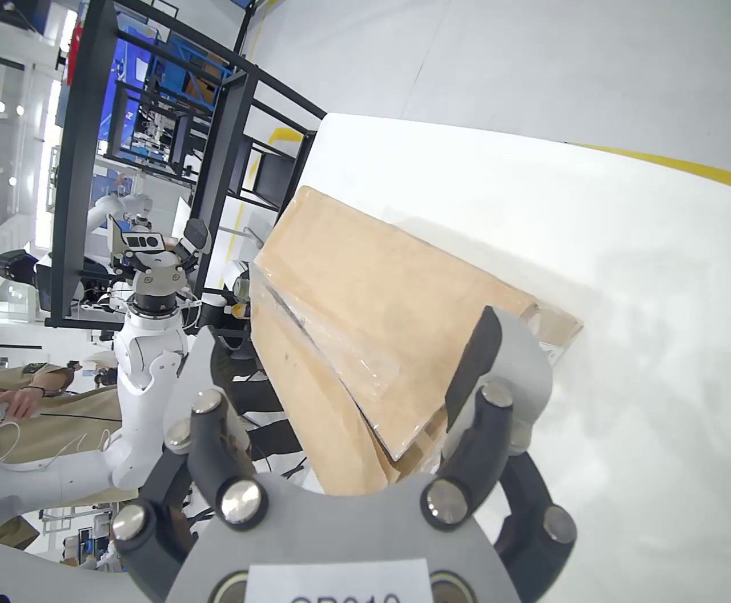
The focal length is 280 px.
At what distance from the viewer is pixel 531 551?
0.206 ft

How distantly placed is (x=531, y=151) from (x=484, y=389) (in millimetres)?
339

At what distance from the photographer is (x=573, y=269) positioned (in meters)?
0.25

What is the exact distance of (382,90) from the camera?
1.42 m

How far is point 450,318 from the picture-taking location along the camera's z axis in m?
0.17

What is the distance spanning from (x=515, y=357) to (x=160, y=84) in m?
3.58

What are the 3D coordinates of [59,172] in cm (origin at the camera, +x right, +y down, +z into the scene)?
(-61.3, -28.9, 54.2)

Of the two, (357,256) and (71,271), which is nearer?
(357,256)

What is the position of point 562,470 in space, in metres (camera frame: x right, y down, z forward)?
(0.198, 0.151, 0.242)

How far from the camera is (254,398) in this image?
0.95m

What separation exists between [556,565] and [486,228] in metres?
0.33

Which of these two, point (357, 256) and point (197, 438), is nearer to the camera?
point (197, 438)

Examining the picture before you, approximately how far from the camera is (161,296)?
1.531 ft

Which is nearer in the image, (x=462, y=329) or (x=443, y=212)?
(x=462, y=329)

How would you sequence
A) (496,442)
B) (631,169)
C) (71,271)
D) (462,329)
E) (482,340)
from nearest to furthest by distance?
(496,442)
(482,340)
(462,329)
(631,169)
(71,271)

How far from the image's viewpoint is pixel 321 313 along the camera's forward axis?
25.1 centimetres

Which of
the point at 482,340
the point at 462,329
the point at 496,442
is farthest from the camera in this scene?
the point at 462,329

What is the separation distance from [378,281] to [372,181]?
1.141 feet

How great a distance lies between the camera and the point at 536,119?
2.819ft

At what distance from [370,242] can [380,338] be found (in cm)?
8.4

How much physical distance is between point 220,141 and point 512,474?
40.61 inches

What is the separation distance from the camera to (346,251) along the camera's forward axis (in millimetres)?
252

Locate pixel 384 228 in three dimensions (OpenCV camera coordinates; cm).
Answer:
(2.8, -6.3, 22.6)
